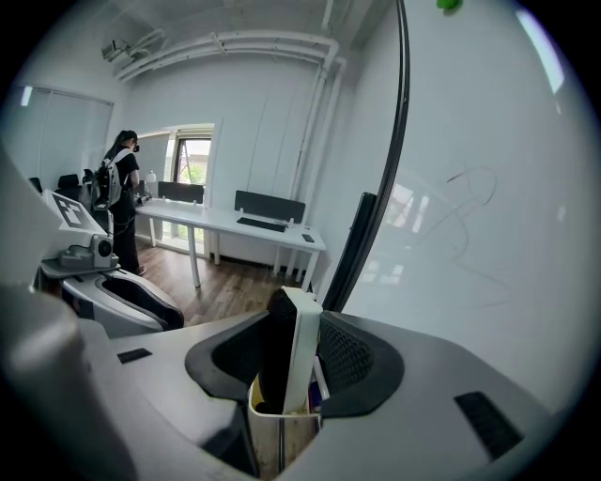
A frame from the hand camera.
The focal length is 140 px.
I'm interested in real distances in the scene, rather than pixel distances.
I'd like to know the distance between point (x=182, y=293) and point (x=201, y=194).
1.14 meters.
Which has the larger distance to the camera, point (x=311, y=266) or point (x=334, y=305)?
Point (x=311, y=266).
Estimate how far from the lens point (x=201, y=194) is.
1.48 meters.
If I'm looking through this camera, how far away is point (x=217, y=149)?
1.39 meters.
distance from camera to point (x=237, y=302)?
1.32 meters.
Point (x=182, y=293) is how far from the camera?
1.17 meters.
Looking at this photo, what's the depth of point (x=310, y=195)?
1.57 meters.
